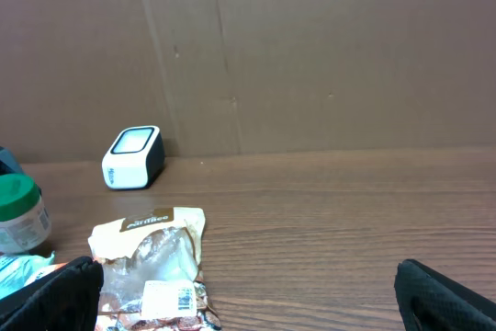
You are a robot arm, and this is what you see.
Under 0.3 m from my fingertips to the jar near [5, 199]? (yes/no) no
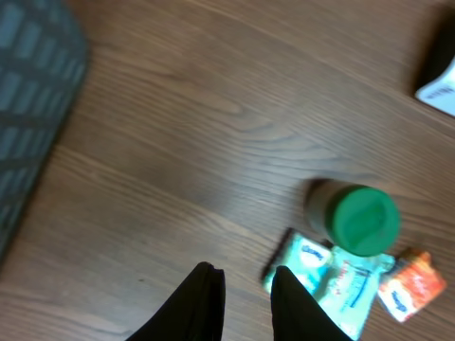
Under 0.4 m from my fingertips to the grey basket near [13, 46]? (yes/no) yes
